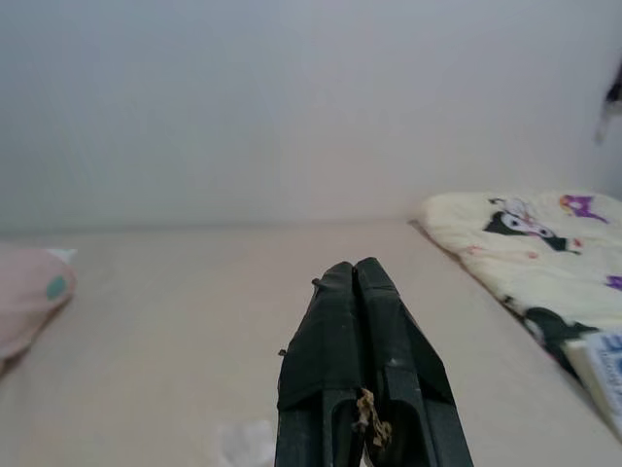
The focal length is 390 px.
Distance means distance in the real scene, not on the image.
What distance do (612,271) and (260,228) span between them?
0.787 m

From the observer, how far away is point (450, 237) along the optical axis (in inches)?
36.48

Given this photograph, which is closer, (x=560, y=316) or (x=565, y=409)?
(x=565, y=409)

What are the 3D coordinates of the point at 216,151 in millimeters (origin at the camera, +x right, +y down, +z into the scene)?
(-224, -181, 933)

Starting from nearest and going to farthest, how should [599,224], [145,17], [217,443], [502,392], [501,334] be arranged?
[217,443] < [502,392] < [501,334] < [145,17] < [599,224]

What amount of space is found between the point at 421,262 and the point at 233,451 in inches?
22.56

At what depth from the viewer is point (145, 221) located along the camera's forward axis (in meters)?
0.981

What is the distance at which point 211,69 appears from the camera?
2.837ft

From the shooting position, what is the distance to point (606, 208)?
106.3 centimetres

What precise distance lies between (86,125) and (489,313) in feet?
3.085

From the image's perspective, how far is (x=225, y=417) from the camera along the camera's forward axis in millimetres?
523

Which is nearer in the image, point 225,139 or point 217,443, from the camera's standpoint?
point 217,443

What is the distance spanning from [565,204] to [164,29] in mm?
1087

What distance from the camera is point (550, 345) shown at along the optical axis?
25.75 inches

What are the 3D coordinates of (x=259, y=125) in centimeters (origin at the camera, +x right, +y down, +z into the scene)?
(-11.9, -24.0, 92.2)

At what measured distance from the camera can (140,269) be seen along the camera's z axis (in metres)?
0.830

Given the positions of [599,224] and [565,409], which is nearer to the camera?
[565,409]

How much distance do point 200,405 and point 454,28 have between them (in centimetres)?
92.2

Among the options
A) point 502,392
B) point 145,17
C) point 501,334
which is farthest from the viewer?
point 145,17

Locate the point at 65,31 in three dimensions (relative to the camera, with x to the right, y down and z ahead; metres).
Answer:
(-0.514, -0.410, 0.824)

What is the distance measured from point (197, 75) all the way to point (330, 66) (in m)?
0.298

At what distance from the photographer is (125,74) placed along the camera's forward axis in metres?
0.853

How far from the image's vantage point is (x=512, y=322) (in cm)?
72.7
